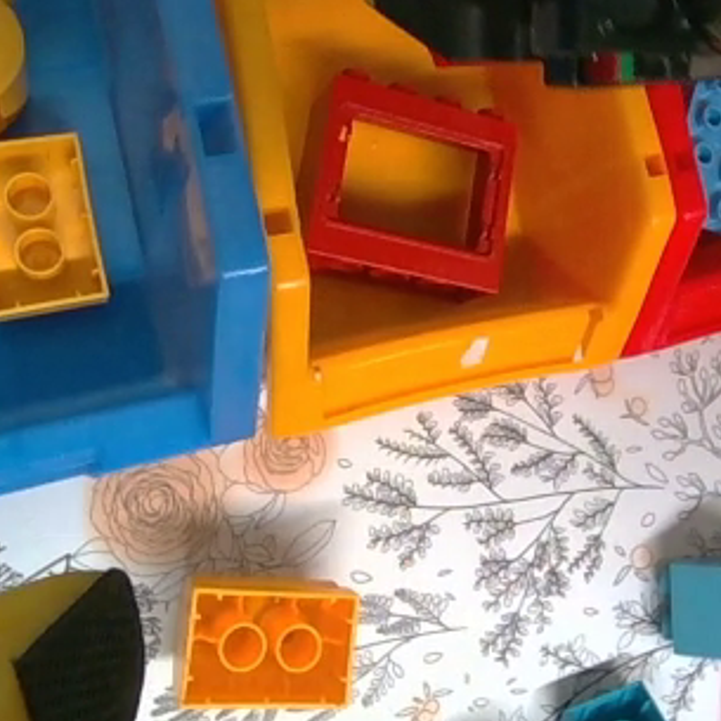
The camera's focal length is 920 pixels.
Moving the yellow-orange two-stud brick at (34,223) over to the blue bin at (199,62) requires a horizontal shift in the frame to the right.
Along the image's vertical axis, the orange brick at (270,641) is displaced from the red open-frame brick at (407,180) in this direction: down.
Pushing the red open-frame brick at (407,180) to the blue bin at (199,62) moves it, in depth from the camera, closer
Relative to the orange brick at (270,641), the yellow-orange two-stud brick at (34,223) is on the left in the image.
